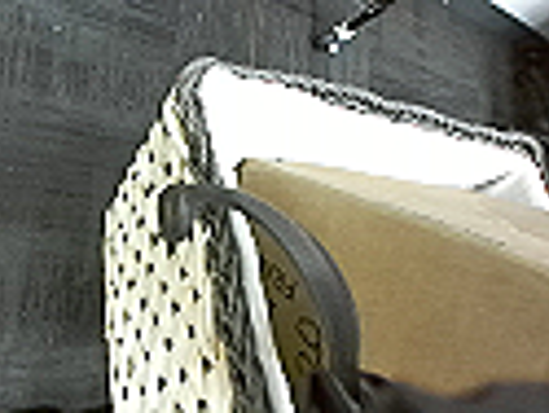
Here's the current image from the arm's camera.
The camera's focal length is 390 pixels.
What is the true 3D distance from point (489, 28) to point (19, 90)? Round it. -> Around 72 inches
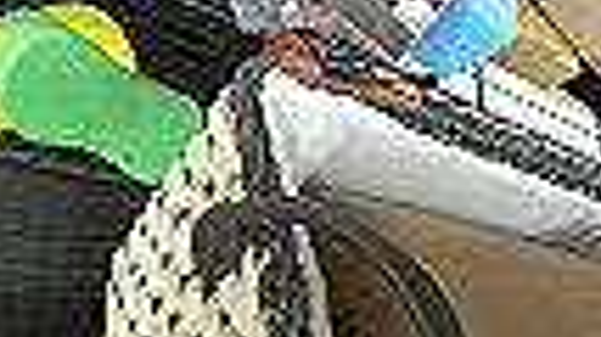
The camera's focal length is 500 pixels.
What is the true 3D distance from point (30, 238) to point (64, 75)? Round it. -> Around 13 inches
